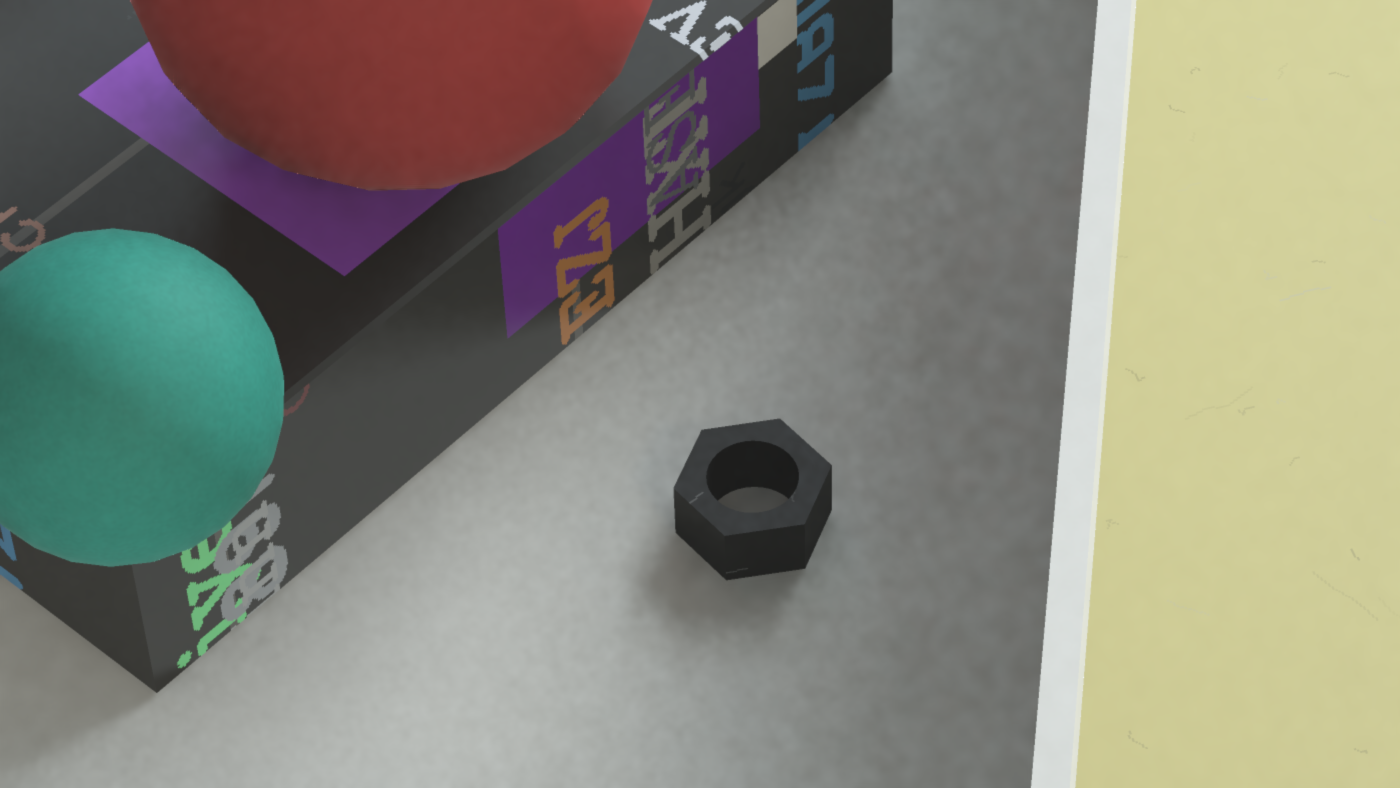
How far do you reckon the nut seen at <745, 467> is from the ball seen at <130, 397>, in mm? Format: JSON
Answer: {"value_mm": 110}
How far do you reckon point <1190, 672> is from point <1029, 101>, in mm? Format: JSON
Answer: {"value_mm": 107}
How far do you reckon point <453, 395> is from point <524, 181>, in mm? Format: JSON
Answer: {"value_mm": 33}
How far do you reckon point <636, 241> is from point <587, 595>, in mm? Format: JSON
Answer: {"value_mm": 58}
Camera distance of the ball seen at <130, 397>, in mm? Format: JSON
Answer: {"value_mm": 555}
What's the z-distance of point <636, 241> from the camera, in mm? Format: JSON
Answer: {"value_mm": 655}
